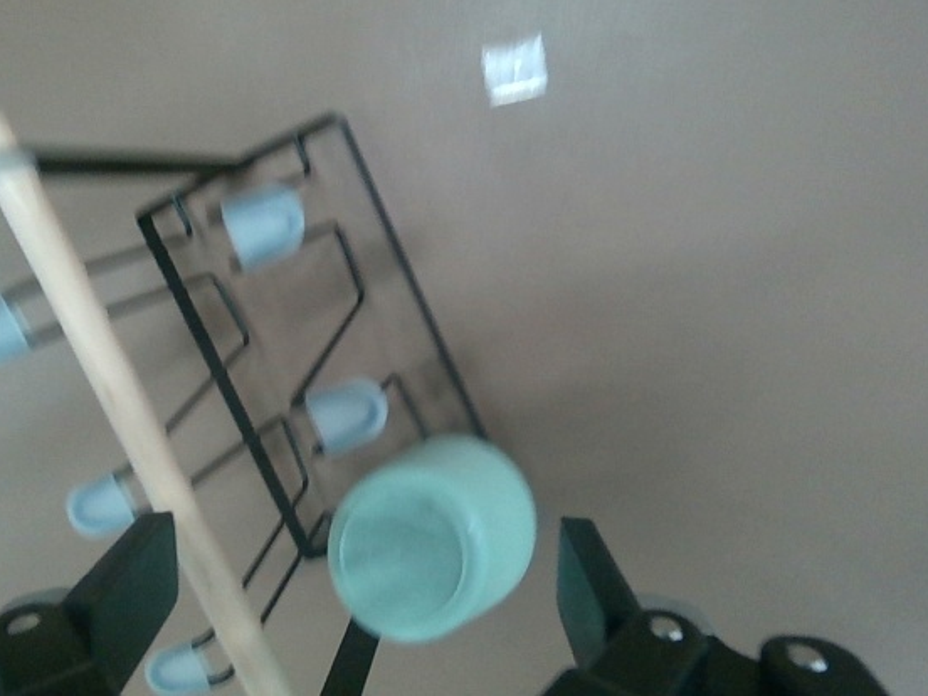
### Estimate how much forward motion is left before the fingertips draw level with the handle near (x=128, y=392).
About 2.8 cm

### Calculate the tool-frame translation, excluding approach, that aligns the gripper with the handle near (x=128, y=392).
Left by 7.2 cm, up by 2.8 cm

